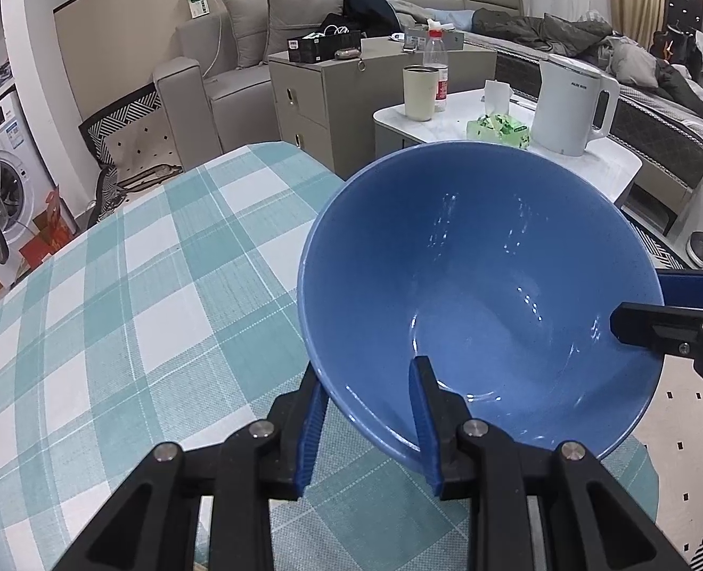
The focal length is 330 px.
Input: Pixel <325, 386> and pixel <441, 364>: which is further from the camera?
Output: Pixel <441, 364>
Input: Pixel <561, 34> and pixel <463, 17>: which is further from the camera?
Output: Pixel <463, 17>
Input: Pixel <124, 179> and pixel <581, 185>: which is further from the camera?
Output: Pixel <124, 179>
Input: how far away is pixel <338, 25> from the camera in this shot
Round it.
Output: 48 inches
